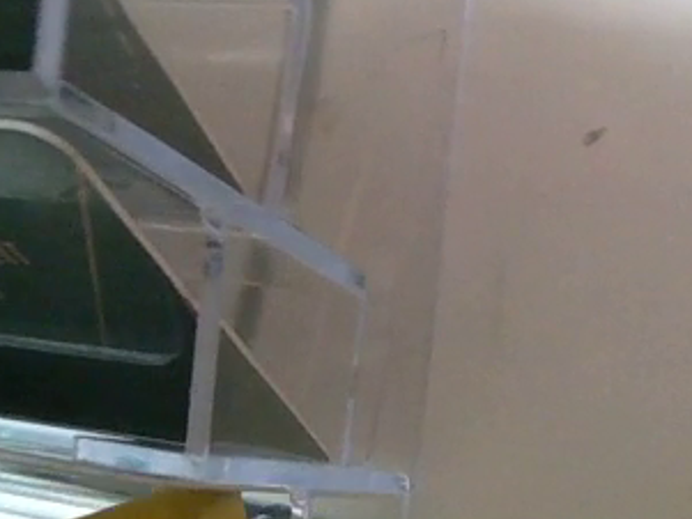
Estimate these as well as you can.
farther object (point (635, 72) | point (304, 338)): point (635, 72)
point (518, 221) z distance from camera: 11.9 centimetres
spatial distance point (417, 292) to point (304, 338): 2.7 centimetres
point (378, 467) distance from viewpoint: 11.2 centimetres
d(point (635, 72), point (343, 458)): 6.1 centimetres
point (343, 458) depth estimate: 10.4 centimetres
